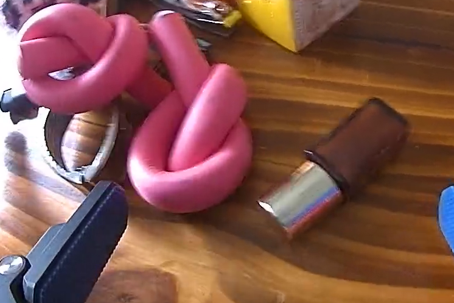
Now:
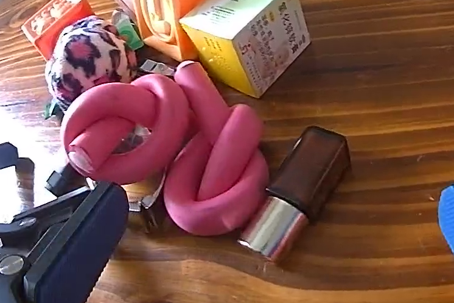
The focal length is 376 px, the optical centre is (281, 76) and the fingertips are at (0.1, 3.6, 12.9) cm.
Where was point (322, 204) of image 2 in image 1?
[364, 183]
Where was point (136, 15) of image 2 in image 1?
out of view
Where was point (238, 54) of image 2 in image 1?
out of view
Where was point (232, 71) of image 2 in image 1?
[273, 16]
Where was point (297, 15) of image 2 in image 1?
out of view
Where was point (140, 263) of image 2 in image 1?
[136, 220]
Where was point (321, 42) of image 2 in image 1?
[370, 7]
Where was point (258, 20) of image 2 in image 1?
out of view
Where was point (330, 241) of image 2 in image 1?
[361, 225]
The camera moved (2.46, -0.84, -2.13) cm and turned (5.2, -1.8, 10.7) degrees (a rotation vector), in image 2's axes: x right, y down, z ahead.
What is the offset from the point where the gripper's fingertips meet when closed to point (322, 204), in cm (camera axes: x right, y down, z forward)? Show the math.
In image 1: (364, 183)
Lens distortion: small
Corrected for the turn = (364, 183) rotated by (-5.2, 1.8, -10.7) degrees = (401, 203)
Shift in x = 401 − 322 = 79 px
Pixels from centre = 401 − 281 = 120 px
Depth = (focal length × move right − pixels from centre × move ahead) / shift = (376 × 2.46 − 120 × (-2.13)) / 79 = (924.96 − (-255.6)) / 79 = 1180.56 / 79 = 14.9 cm
Right of the camera ≈ 1.7 cm
Down from the camera ≈ 5.3 cm
From the fingertips = (right, down, depth) − fingertips = (1.7, 5.3, 14.9) − (0.1, 3.6, 12.9) = (1.6, 1.7, 2.0) cm
Would closing now pinch that exact spot? no
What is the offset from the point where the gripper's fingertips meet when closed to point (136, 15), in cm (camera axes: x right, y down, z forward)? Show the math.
In image 1: out of view, so can't triangulate
Depth by eye ≈ 23.7 cm
Right of the camera ≈ -9.8 cm
Down from the camera ≈ -4.1 cm
From the fingertips = (right, down, depth) − fingertips = (-9.8, -4.1, 23.7) − (0.1, 3.6, 12.9) = (-9.9, -7.7, 10.8) cm
Would closing now pinch that exact spot? no
